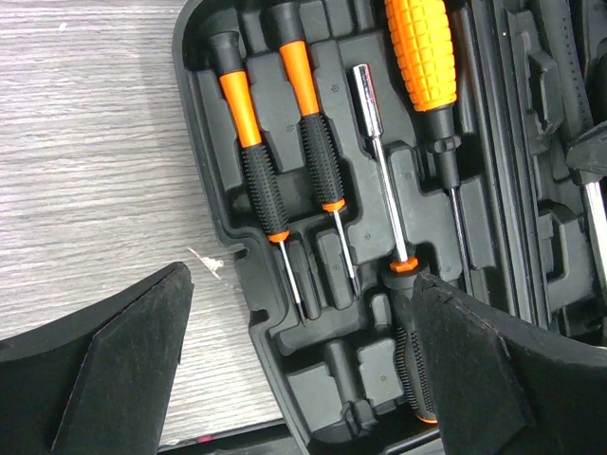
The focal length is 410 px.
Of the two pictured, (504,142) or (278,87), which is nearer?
(278,87)

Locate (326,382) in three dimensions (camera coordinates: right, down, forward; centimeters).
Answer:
(1.2, 8.2, 21.6)

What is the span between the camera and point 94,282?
0.204 metres

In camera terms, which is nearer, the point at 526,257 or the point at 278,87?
the point at 278,87

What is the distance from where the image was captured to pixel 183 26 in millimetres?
163

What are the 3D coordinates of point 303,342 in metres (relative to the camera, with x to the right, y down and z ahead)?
(0.000, 0.061, 0.215)

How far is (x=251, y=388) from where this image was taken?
0.771ft

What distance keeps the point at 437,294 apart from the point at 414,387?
0.128 metres

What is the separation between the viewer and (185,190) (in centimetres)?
20.6

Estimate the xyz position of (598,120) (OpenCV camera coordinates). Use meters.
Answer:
(0.170, -0.061, 0.231)

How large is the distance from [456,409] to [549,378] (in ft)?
0.146

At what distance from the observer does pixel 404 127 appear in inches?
8.08

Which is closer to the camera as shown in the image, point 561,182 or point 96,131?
point 96,131

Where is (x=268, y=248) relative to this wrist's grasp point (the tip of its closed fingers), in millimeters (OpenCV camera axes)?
(-15, -9, 41)

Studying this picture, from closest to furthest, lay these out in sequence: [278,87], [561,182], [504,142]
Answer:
[278,87]
[504,142]
[561,182]

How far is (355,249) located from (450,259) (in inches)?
2.18

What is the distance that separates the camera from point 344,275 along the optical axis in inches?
8.16

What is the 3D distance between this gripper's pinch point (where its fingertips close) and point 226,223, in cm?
5.2

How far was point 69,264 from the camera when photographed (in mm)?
200

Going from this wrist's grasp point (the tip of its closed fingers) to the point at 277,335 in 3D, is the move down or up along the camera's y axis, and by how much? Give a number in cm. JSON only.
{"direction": "down", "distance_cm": 3.6}

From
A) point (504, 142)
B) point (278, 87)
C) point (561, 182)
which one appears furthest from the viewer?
point (561, 182)

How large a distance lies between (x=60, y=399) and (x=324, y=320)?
154mm

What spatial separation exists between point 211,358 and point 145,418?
12.1 cm

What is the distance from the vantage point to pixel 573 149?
220 millimetres

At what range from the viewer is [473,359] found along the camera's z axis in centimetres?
9.2

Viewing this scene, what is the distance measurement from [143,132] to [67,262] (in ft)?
0.241

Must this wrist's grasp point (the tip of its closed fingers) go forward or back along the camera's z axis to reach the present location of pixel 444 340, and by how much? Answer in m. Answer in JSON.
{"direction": "back", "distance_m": 0.038}
